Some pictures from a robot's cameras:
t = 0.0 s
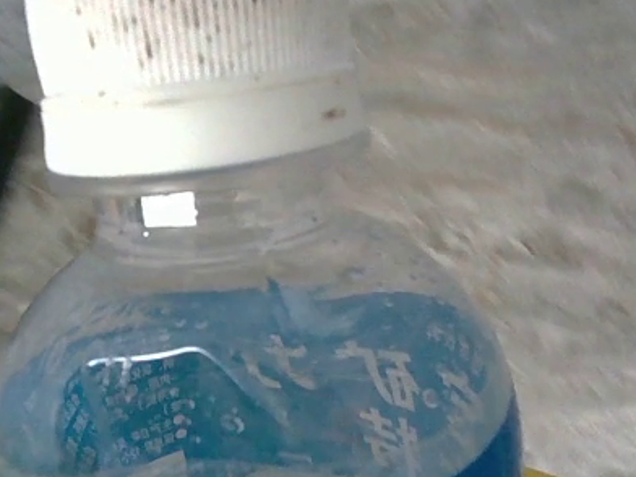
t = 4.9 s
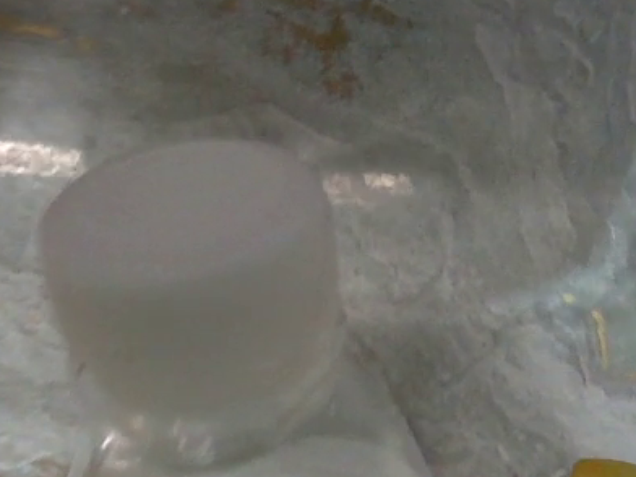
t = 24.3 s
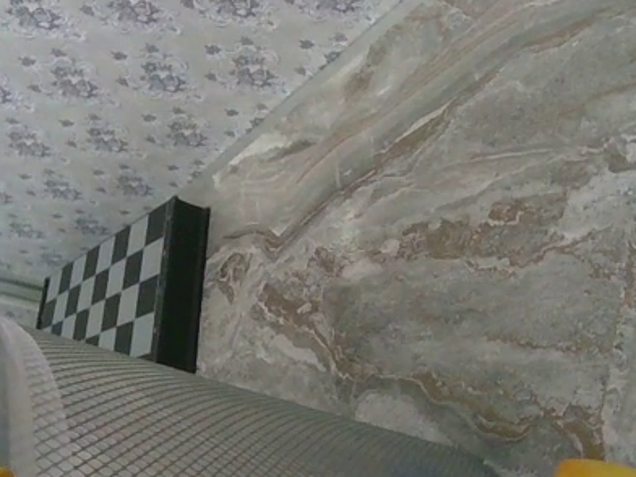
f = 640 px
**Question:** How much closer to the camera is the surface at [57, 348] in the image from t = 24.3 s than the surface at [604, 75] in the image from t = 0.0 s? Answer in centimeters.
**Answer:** 22.6cm

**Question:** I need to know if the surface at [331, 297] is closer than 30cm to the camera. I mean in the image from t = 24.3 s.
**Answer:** No

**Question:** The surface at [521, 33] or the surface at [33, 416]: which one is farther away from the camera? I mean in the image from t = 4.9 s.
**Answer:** The surface at [33, 416]

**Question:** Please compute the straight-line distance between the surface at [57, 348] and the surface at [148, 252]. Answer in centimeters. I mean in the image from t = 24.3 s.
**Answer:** 45.9cm

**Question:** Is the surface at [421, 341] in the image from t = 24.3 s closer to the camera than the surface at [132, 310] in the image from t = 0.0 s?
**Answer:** No

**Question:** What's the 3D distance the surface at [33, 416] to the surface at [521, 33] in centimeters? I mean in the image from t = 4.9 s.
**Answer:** 12.2cm

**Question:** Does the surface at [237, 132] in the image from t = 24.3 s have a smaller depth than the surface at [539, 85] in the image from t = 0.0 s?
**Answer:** No

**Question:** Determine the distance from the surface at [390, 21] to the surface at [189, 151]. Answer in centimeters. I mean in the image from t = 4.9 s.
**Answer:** 3.5cm

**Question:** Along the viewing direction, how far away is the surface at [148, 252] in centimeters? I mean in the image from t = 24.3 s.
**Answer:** 65.1cm

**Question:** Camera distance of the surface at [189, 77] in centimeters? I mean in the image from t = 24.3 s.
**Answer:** 61.1cm

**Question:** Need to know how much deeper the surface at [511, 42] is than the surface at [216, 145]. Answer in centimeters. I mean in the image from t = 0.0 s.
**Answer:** 38.9cm

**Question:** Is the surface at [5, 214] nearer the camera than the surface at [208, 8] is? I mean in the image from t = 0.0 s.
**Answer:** No

